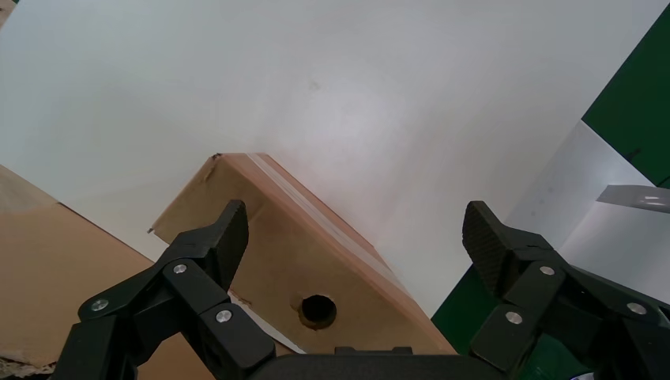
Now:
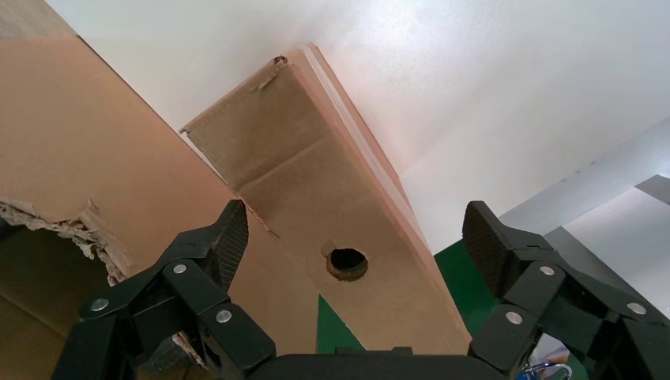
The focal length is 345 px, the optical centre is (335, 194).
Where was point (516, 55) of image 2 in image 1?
[432, 117]
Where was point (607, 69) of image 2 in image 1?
[509, 108]
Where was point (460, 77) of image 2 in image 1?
[395, 147]
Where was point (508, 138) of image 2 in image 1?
[456, 184]
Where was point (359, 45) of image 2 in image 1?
[302, 144]
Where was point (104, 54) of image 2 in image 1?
[83, 210]
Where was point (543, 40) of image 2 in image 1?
[449, 101]
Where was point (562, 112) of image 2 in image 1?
[491, 150]
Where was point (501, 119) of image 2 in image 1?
[443, 171]
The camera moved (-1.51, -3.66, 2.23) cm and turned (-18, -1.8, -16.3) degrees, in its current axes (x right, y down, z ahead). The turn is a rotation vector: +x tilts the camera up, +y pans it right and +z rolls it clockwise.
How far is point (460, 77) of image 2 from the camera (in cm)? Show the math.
Same point in image 1: (395, 147)
Lens distortion: small
With the camera's turn undone = (395, 147) rotated by (18, 1.8, 16.3) degrees = (440, 52)
Shift in y = 52 - 77 = -25 px
Pixels from centre = 52 - 194 = -142 px
Depth = (focal length × move down - pixels from centre × move ahead) / shift = (345 × (-3.66) - (-142) × 2.23) / (-25) = (-1262.7 - (-316.66)) / (-25) = -946.04 / (-25) = 37.8 cm
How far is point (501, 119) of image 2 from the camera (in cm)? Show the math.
Same point in image 1: (443, 171)
Lens distortion: small
With the camera's turn undone = (443, 171) rotated by (18, 1.8, 16.3) degrees = (480, 93)
Shift in y = 93 - 119 = -26 px
Pixels from centre = 93 - 194 = -101 px
Depth = (focal length × move down - pixels from centre × move ahead) / shift = (345 × (-3.66) - (-101) × 2.23) / (-26) = (-1262.7 - (-225.23)) / (-26) = -1037.47 / (-26) = 39.9 cm
